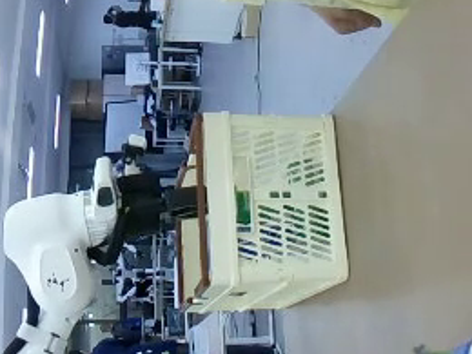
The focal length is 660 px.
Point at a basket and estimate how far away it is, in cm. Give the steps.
Position in the image: (269, 173)
Edges: (200, 213), (342, 216)
Apparent size = sqrt((342 - 200)^2 + (216 - 213)^2) = 142 px
Actual size: about 18.6 cm
Distance from the camera = focal length * actual size / apparent size = 660 * 18.6 / 142 = 86.5 cm
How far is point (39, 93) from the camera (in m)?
4.77
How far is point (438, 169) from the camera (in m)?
0.61
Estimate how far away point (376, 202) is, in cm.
76.6
